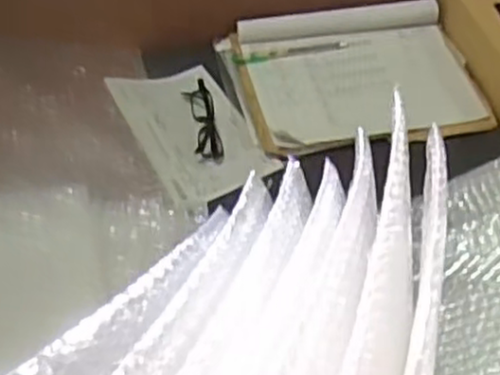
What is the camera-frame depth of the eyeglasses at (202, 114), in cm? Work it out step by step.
Opposite edges: (198, 78), (216, 162)
Actual size parallel to the image plane ≈ 10.4 cm
Apparent size = √((216 − 198)² + (162 − 78)²) = 86 px
Focal length ≈ 740 px
Distance from the camera = focal length × actual size / apparent size = 740 × 10.4 / 86 = 89.5 cm
